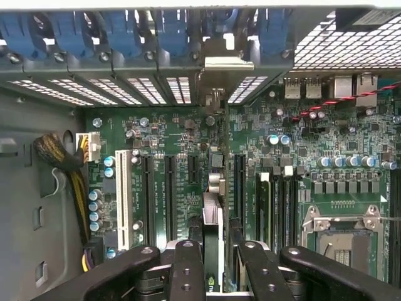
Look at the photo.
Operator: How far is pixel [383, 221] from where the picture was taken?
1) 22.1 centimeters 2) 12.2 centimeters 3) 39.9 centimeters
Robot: 1
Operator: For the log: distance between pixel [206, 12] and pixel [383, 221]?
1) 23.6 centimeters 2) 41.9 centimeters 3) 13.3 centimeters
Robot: 1
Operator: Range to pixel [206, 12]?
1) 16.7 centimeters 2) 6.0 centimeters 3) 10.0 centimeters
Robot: 3
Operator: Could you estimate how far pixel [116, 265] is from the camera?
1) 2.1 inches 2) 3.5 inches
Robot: 2
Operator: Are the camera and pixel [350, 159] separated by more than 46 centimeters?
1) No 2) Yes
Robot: 1
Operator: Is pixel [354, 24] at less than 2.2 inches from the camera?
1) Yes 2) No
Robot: 2
